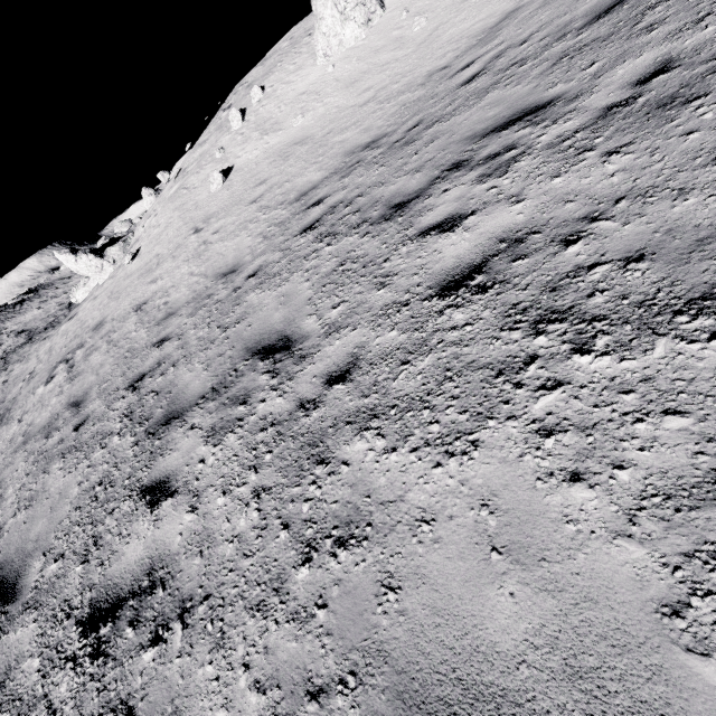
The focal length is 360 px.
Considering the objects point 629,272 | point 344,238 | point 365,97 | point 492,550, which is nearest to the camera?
point 492,550

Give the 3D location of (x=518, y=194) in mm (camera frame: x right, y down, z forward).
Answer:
(1549, -1581, 3453)

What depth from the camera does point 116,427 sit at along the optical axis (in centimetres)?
538

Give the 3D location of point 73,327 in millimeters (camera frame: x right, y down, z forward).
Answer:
(-11756, -1270, 14781)

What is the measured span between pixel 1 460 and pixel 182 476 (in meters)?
7.43

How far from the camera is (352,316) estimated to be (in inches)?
149

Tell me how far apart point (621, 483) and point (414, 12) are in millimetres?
15198

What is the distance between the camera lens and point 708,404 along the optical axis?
5.10 feet

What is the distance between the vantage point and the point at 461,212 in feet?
12.6

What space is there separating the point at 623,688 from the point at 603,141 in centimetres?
389

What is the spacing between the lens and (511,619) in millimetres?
1491

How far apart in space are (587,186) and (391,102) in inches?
302

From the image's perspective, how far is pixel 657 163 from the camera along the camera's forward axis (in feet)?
8.73

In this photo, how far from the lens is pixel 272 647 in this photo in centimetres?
200

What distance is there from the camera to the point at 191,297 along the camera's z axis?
7.92 m

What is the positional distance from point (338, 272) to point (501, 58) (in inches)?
209

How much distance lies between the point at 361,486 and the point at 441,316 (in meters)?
1.51

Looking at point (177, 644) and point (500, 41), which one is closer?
point (177, 644)

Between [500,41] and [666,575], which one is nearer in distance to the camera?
[666,575]

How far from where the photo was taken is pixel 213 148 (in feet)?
48.9

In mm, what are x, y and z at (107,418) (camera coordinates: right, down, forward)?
(-4068, 992, 5824)

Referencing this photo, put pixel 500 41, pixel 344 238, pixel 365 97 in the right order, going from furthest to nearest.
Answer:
pixel 365 97, pixel 500 41, pixel 344 238

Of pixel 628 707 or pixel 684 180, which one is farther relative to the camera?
pixel 684 180
